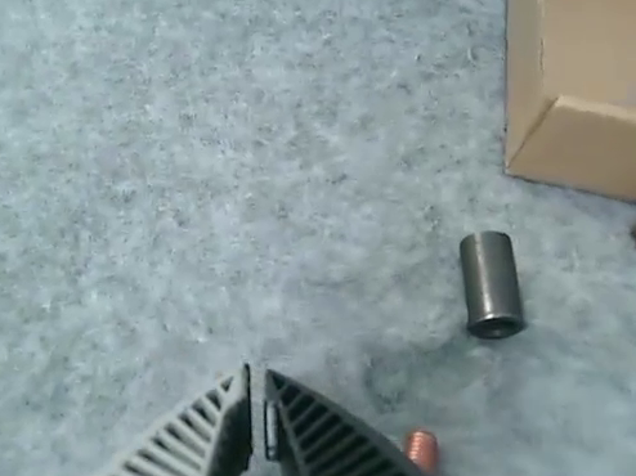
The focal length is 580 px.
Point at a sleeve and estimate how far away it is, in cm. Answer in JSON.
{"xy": [492, 286], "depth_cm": 17.4}
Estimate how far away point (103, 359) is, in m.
0.162
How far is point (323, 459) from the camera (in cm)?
9.9
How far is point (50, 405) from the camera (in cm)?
15.7
